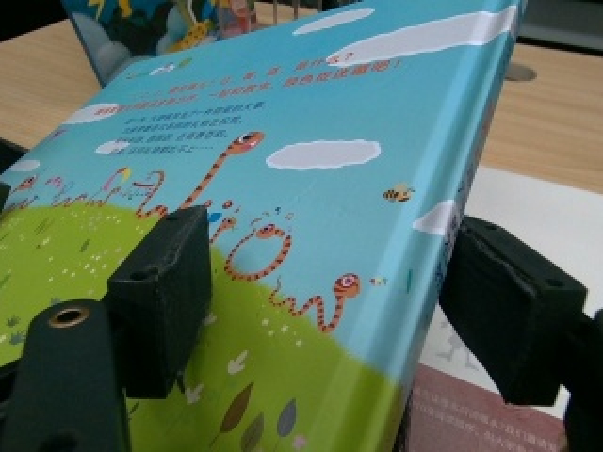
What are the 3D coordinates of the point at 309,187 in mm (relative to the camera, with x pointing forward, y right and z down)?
(104, 2, -10)

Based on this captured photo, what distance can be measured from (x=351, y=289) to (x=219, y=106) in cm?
13.6

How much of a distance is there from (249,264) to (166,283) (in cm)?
2.7

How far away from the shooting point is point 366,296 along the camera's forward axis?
76 mm

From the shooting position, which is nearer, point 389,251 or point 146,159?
point 389,251

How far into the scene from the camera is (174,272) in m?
0.072

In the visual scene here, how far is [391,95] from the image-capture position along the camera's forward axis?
122 mm

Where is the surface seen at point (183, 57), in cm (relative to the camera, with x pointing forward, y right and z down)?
(25.7, -7.5, -10.7)

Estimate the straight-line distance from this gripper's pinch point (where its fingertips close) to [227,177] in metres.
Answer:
0.045

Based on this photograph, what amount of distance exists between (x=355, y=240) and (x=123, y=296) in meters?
0.045

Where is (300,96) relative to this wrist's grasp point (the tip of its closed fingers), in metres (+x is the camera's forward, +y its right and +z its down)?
(0.047, -0.007, -0.057)

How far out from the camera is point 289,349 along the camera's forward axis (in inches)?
2.97

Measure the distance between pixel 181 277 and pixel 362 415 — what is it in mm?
39

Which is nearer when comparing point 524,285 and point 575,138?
point 524,285

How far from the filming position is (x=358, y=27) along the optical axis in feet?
0.589

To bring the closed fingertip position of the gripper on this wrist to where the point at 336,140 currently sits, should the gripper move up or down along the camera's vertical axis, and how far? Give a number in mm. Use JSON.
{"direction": "up", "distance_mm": 31}

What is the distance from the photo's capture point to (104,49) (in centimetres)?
35.0

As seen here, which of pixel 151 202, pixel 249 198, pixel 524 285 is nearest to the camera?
pixel 524 285

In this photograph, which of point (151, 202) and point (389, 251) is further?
point (151, 202)

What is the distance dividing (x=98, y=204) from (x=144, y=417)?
117 mm

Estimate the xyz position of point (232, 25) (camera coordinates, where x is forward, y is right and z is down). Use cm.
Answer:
(46.0, -7.8, -22.8)

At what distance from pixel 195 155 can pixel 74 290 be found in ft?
0.225

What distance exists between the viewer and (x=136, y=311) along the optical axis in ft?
0.219

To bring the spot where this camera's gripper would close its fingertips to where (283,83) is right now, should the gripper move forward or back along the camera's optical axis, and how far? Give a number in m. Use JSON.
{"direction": "forward", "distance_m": 0.062}

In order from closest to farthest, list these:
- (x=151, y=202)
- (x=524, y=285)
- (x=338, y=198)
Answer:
(x=524, y=285) → (x=338, y=198) → (x=151, y=202)

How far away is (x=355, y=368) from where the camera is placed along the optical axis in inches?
2.67

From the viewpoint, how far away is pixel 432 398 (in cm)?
14.0
